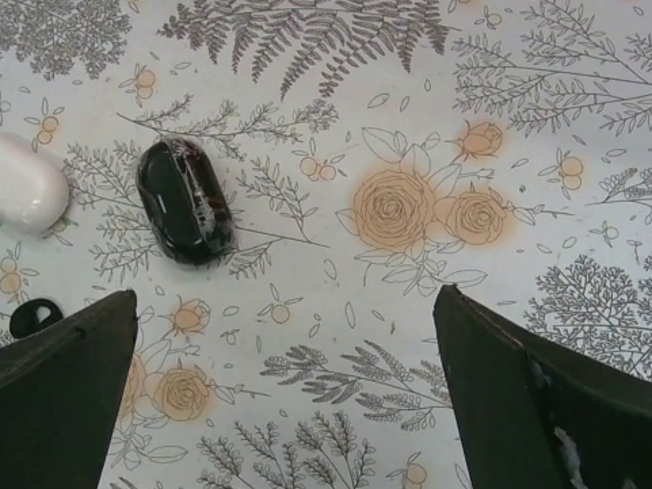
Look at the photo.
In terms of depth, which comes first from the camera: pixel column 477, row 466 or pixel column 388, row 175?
Pixel column 477, row 466
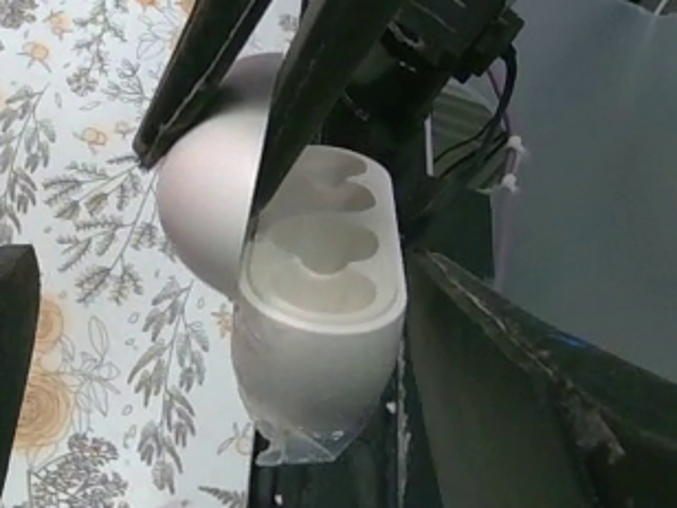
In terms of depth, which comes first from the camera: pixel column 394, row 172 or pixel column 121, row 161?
Pixel column 121, row 161
